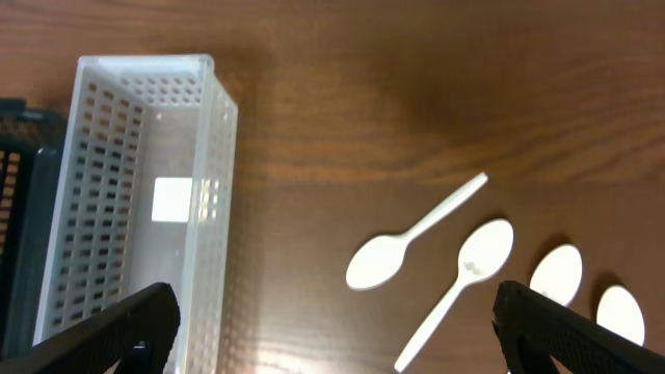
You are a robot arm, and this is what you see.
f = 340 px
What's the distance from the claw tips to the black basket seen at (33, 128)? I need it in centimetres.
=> 36.5cm.
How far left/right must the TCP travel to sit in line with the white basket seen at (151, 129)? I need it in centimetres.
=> Left 19.8cm.
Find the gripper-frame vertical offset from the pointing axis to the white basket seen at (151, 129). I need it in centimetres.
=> Down 2.6cm.
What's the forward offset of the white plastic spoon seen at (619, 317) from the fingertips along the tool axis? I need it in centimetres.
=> 14.9cm.
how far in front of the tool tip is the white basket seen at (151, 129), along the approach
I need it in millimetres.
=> 288mm.
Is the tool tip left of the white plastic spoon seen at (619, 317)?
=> Yes.
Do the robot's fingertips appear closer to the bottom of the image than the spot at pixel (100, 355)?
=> No.
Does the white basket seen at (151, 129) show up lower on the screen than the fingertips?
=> No.
